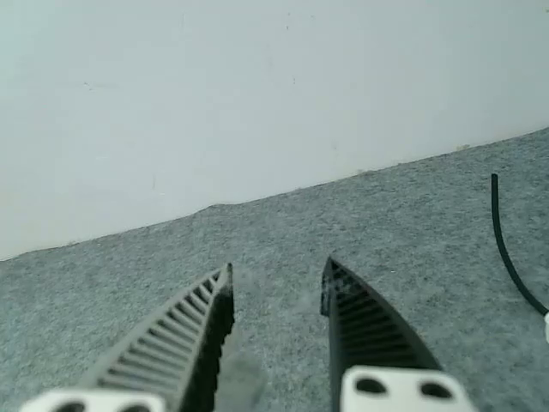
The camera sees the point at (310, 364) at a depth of 0.251 m.
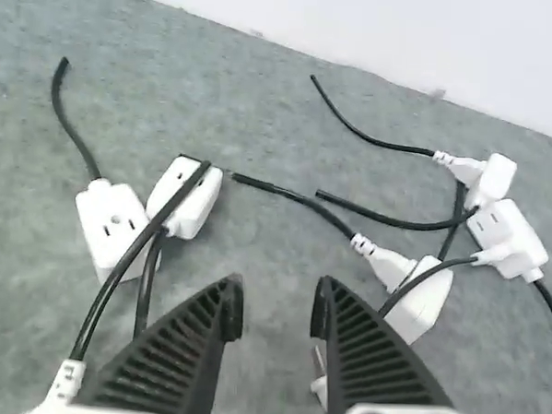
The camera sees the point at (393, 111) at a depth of 0.393 m.
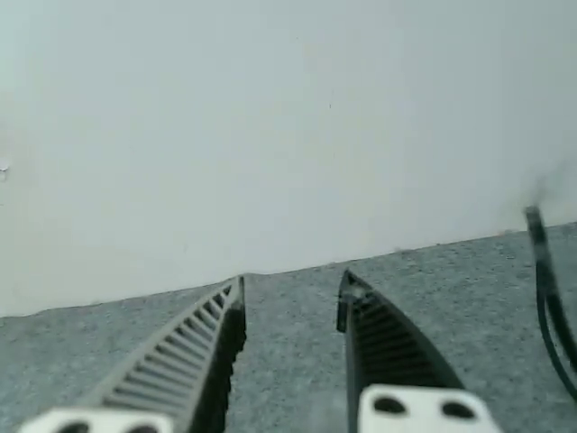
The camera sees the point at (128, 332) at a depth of 0.424 m.
